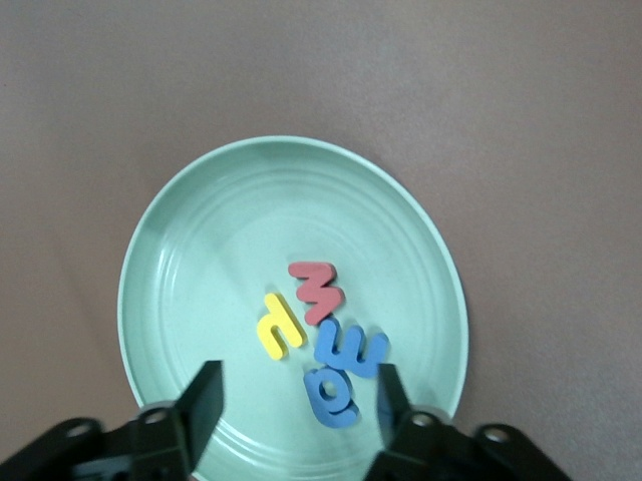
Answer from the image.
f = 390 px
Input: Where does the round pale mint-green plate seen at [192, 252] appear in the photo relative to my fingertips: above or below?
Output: above
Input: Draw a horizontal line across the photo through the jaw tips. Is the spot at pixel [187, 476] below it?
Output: yes
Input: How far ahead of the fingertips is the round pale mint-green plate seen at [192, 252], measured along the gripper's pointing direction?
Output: ~7.8 centimeters
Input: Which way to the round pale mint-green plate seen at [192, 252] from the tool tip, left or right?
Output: left
